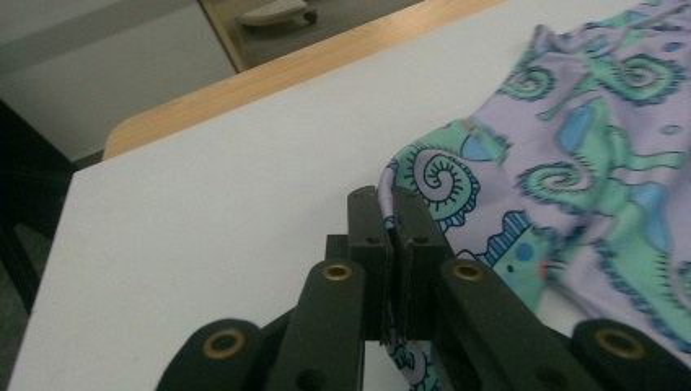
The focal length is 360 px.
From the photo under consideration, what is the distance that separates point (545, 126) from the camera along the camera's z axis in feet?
0.636

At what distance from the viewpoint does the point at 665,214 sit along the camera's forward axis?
0.155 metres

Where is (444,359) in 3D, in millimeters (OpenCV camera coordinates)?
(20, 33, 71)

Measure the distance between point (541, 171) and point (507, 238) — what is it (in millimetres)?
62

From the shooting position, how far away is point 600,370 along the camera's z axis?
0.050 m

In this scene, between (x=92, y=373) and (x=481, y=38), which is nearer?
(x=92, y=373)

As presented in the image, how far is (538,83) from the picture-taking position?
0.707 feet

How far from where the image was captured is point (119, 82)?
115.3cm

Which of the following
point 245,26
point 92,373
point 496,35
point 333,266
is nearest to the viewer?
point 333,266

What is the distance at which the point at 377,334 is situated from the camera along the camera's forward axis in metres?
0.081

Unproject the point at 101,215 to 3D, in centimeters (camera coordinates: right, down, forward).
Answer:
(-17.1, 1.4, 24.7)

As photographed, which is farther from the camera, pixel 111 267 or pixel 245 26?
pixel 245 26

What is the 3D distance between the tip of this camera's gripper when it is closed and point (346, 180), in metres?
0.103

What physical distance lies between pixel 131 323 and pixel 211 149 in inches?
5.09

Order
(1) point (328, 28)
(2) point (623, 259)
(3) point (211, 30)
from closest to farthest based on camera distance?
(2) point (623, 259)
(3) point (211, 30)
(1) point (328, 28)

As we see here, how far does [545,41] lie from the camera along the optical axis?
227mm

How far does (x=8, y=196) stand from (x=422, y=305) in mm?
1246

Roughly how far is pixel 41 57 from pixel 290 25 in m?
1.019

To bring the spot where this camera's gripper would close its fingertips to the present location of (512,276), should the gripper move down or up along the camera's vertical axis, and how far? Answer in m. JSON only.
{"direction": "down", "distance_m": 0.022}

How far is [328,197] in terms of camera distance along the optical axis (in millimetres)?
210

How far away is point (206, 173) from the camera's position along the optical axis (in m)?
0.249

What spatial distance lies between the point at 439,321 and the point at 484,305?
0.057 feet

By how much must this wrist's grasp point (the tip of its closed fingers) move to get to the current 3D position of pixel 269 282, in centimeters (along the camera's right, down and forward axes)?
(-4.9, 3.8, 7.0)

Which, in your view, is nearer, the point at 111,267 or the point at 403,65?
the point at 111,267

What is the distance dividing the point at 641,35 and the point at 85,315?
0.368 m

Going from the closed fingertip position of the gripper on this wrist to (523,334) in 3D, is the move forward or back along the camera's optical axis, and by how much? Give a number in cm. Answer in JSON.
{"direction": "back", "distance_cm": 6.0}

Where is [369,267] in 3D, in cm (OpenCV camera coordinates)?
(0.5, 1.6, 7.9)
